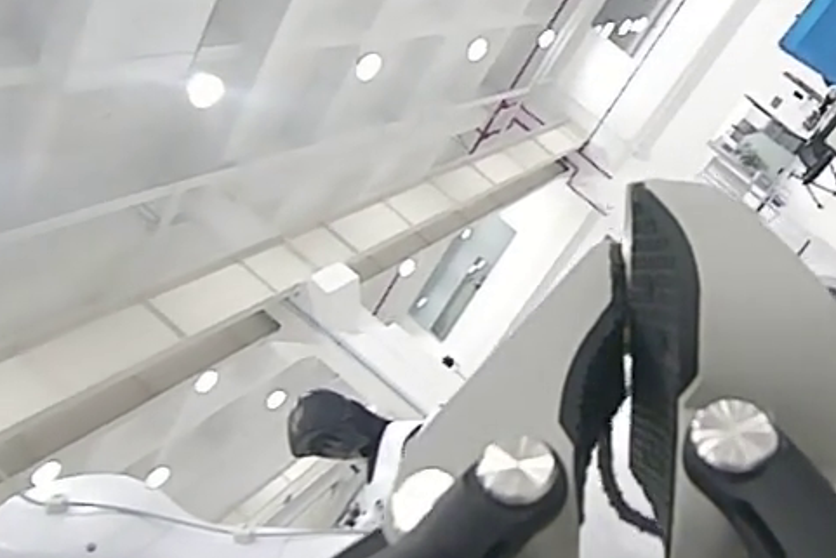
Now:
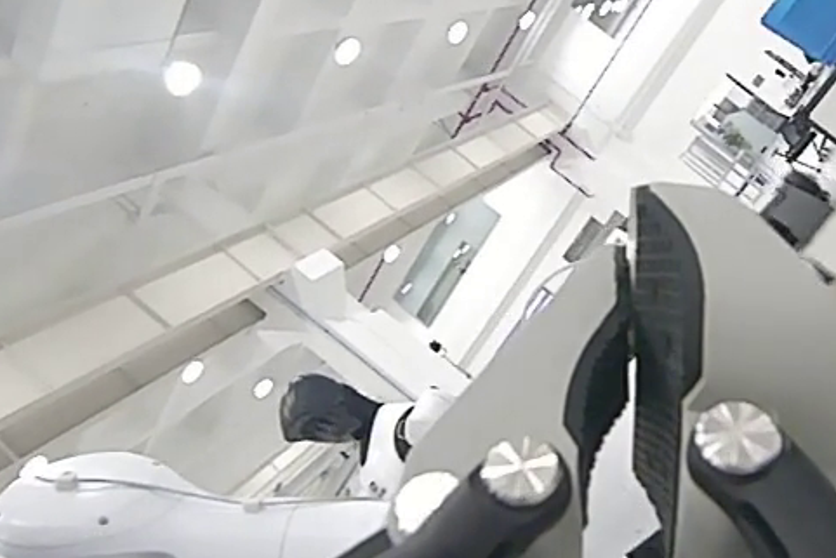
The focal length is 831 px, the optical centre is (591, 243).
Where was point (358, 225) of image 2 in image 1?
[375, 238]
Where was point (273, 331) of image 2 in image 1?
[287, 342]
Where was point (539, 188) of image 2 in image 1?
[556, 205]
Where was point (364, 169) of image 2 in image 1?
[381, 184]
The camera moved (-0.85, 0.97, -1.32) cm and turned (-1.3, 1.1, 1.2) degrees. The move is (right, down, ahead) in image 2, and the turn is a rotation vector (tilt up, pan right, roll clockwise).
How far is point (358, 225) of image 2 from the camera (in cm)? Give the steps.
Match in image 1: (375, 238)
Lens distortion: small
With the camera's turn undone = (375, 238) rotated by (1.3, -1.1, -1.2) degrees = (358, 224)
Shift in y = 224 - 225 = -1 px, too small to triangulate
Depth ≈ 617.4 cm
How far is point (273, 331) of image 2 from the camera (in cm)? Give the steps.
Match in image 1: (287, 342)
Lens distortion: small
With the camera's turn undone = (287, 342) rotated by (1.3, -1.1, -1.2) degrees = (272, 330)
Shift in x = 272 - 273 = -1 px, too small to triangulate
Depth ≈ 572.6 cm
